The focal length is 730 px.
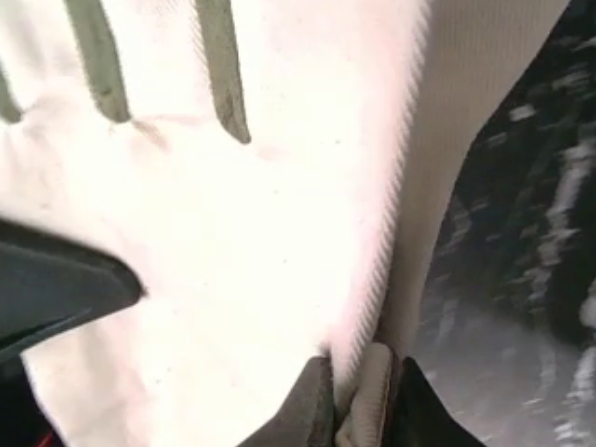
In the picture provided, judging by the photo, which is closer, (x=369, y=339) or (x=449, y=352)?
(x=369, y=339)

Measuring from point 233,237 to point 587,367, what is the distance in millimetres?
222

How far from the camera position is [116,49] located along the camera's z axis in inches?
6.01

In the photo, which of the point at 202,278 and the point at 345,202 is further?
the point at 202,278

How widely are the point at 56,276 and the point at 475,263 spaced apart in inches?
8.78

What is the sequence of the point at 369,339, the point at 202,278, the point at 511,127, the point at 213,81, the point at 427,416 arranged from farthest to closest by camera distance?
the point at 511,127
the point at 202,278
the point at 213,81
the point at 369,339
the point at 427,416

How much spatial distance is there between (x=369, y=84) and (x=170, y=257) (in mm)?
73

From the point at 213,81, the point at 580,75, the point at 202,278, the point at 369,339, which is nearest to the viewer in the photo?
the point at 369,339

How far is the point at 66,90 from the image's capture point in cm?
16.1

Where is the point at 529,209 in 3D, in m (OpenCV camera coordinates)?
(0.111, -0.007, 0.340)

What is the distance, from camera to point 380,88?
12.3 cm

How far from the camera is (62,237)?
0.190 metres

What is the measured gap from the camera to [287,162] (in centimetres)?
14.4

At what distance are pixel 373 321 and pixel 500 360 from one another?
24.1cm

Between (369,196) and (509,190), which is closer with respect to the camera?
(369,196)

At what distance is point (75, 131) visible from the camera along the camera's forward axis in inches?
6.53

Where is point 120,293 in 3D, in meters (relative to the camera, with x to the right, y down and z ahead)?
(-0.044, 0.018, 0.190)

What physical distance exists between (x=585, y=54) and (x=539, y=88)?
0.085ft

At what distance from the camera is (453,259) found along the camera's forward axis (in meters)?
0.365

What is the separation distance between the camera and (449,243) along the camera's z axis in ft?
1.207

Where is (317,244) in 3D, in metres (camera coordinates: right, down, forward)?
(0.004, 0.004, 0.142)

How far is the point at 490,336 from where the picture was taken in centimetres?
34.9
